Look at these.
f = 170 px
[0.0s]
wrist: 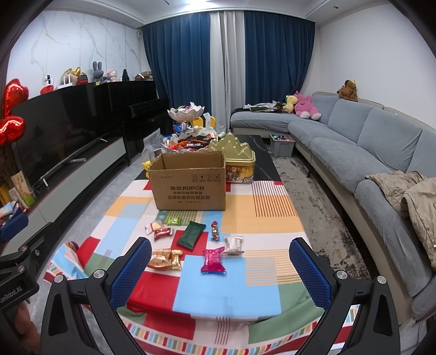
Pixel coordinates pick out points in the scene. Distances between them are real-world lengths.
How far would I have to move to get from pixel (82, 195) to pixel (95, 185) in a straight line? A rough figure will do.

20 centimeters

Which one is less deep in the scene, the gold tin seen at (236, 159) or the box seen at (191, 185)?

the box

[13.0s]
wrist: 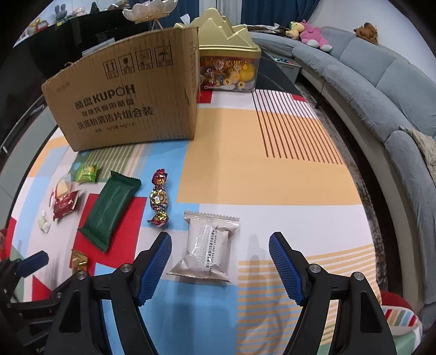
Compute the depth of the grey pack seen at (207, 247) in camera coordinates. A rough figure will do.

12 centimeters

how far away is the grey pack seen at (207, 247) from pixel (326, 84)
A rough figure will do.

128 centimeters

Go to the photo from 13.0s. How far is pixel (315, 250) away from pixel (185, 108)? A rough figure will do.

22 centimeters

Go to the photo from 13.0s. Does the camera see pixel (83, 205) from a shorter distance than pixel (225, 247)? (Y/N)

N

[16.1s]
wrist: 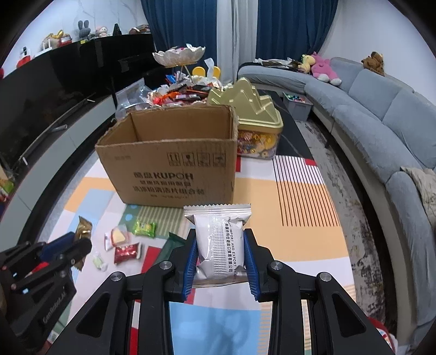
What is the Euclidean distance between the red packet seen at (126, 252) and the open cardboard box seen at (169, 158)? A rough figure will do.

18 centimeters

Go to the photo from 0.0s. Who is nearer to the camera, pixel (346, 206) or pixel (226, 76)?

pixel (346, 206)

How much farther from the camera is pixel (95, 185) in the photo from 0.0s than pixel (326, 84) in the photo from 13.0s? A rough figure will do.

46 centimeters

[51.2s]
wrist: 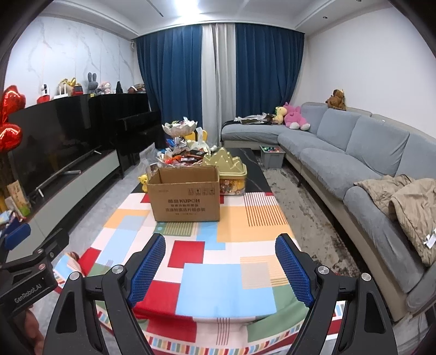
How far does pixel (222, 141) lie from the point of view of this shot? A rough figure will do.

239 centimeters

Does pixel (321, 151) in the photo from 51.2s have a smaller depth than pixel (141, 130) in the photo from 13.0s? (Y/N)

N

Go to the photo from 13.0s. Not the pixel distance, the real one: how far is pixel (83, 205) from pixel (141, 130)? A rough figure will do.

13 centimeters

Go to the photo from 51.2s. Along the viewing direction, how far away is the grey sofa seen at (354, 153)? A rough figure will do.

123 centimeters

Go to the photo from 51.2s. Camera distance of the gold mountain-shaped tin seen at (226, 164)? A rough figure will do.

68 centimeters

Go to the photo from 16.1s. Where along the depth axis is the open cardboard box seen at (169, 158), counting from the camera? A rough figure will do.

23 centimeters

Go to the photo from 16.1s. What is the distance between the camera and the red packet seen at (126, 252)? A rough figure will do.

24 centimeters

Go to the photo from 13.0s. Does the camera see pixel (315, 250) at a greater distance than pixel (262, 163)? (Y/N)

N

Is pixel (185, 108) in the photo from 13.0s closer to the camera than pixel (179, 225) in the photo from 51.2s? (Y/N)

Y

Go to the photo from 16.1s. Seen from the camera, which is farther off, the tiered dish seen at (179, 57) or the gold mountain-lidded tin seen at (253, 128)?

the tiered dish

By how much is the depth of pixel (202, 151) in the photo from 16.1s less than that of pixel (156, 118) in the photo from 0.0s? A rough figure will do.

188 centimeters

